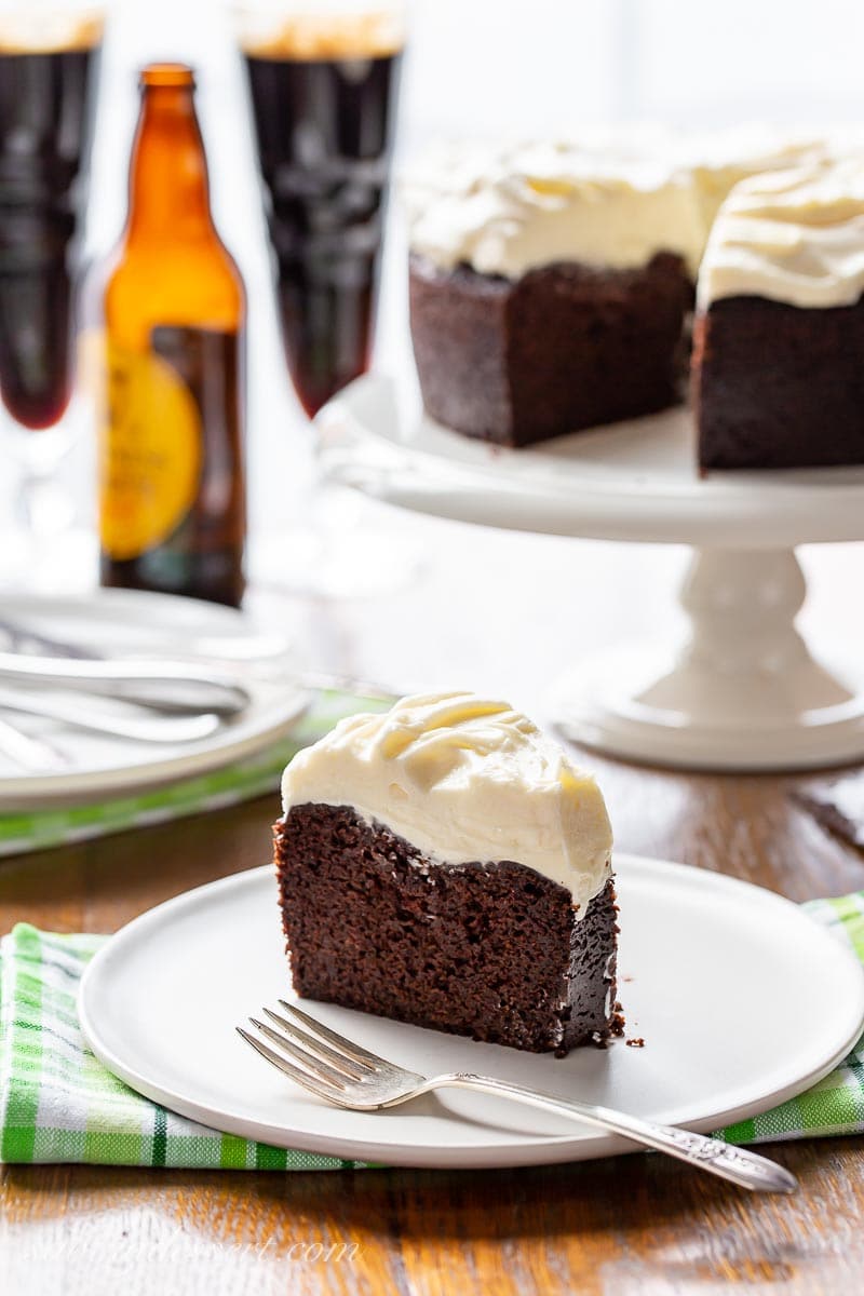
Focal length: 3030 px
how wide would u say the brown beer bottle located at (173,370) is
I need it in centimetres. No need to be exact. 6
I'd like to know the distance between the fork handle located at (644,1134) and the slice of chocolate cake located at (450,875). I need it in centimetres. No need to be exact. 11
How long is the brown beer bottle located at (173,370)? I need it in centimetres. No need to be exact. 21
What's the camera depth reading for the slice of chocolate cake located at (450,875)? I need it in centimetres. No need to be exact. 85
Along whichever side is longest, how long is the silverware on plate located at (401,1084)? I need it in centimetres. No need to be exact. 16
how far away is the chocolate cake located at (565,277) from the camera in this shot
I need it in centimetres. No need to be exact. 120
